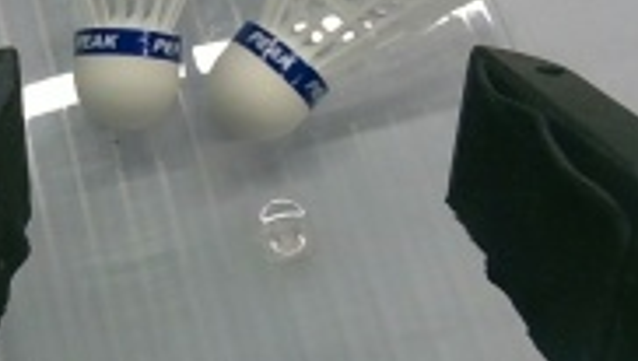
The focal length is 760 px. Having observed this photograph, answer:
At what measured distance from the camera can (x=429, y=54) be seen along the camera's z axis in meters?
0.214

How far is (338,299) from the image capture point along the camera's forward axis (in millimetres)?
191

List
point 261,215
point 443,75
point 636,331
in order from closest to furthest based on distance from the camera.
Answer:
point 636,331 → point 261,215 → point 443,75

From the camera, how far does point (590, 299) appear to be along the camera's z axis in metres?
0.088

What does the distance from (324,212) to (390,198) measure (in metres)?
0.018

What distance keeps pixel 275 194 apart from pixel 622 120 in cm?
11.3

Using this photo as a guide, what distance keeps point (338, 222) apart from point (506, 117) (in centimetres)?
10.0

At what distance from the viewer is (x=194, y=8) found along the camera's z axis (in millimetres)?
204

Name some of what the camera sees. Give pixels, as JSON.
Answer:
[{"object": "blue band", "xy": [282, 61]}]

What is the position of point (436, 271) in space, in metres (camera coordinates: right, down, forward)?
(0.028, 0.022, 0.198)

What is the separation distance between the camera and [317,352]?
0.187m

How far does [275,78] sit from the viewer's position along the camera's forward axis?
173 millimetres

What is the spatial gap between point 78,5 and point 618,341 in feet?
0.449

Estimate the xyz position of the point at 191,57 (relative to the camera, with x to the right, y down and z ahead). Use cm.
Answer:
(-3.4, -3.3, 20.0)

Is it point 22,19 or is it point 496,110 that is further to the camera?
point 22,19

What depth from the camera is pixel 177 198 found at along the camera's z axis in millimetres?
190

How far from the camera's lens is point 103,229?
0.184 meters

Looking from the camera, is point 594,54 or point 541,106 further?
point 594,54
